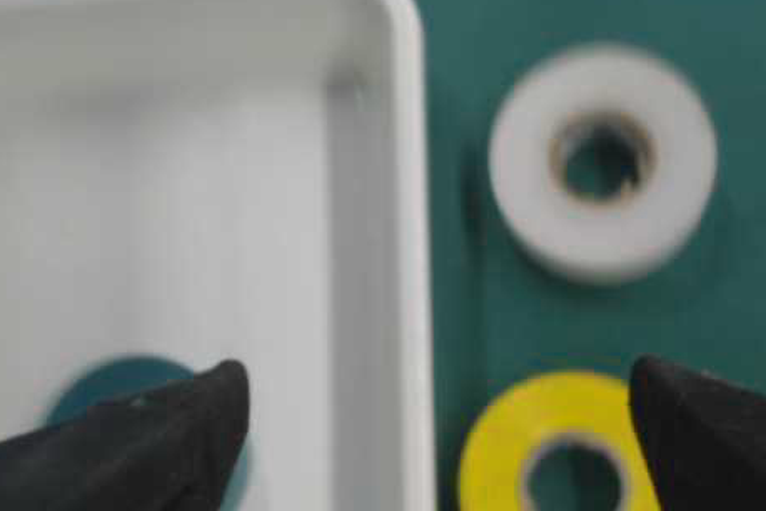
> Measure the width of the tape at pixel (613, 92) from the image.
About 81 millimeters.
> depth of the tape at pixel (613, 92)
About 374 millimeters.
